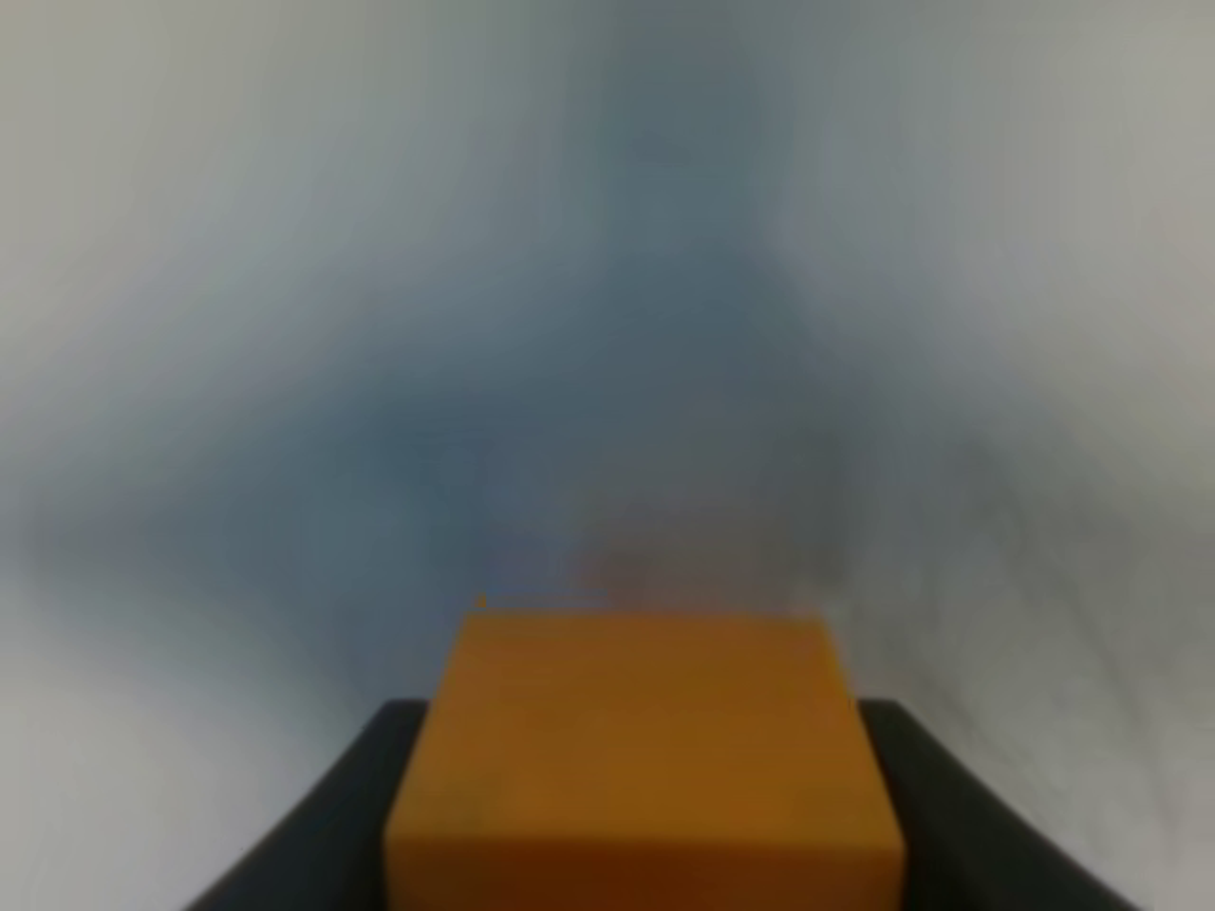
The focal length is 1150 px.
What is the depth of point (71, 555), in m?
0.146
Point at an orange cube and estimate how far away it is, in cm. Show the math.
Position in the image: (610, 760)
Edge pixels: (411, 762), (874, 762)
Size in the image = 874 − 411 = 463 px
True size ≈ 4.1 cm
Distance = focal length × true size ÷ size in the image = 1150 × 4.1 ÷ 463 = 10.2 cm
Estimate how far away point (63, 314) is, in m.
0.134
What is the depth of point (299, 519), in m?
0.143
